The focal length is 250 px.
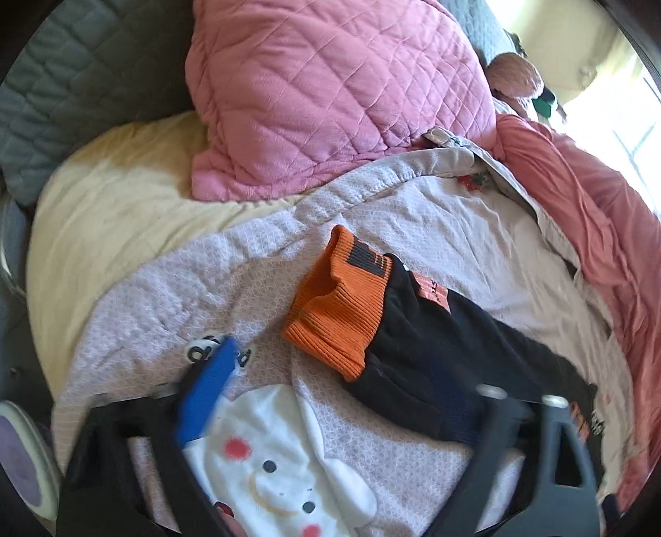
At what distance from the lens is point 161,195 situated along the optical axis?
0.595 ft

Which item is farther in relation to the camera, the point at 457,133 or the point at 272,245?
the point at 457,133

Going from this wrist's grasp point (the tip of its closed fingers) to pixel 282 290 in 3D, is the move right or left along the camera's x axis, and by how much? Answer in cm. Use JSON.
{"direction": "left", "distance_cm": 2.7}

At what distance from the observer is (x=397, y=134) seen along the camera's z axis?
28.7 cm

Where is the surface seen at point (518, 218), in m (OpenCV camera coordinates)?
(0.308, -0.086, 0.320)

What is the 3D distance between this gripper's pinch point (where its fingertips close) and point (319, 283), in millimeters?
35

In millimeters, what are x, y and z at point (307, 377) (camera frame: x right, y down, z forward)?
(-12, 62, 140)

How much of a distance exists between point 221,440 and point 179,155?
25.5 cm

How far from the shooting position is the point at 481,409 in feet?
0.518

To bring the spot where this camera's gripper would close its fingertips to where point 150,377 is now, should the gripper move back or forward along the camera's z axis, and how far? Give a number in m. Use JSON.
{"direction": "back", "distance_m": 0.028}

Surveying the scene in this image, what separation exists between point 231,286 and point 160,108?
0.272 metres

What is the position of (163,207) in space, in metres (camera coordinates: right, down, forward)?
(-0.139, -0.053, 0.176)

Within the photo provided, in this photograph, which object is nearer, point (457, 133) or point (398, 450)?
point (398, 450)

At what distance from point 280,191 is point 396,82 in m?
0.217

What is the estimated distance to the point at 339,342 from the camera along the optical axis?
0.465ft

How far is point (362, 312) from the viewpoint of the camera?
0.494ft

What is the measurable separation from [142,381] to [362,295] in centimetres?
13.9

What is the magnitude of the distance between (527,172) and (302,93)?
543 mm

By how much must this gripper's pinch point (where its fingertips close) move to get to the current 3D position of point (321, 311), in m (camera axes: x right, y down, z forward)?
(-0.004, -0.012, 0.013)

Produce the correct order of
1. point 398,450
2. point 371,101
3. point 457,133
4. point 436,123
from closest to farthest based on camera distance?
1. point 398,450
2. point 371,101
3. point 436,123
4. point 457,133

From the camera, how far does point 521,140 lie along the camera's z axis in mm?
420

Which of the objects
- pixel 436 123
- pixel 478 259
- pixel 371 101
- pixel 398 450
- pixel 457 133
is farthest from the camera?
pixel 457 133

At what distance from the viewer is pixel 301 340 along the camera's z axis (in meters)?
0.137

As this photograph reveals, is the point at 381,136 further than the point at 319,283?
Yes

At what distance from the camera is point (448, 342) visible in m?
0.183

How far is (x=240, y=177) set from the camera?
0.213 metres

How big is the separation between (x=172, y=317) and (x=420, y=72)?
44.1 cm
